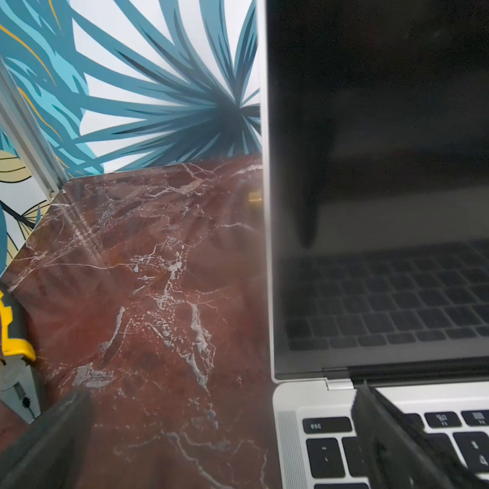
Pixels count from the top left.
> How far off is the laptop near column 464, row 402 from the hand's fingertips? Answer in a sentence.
The fingertips are 15.4 cm from the laptop near column 464, row 402.
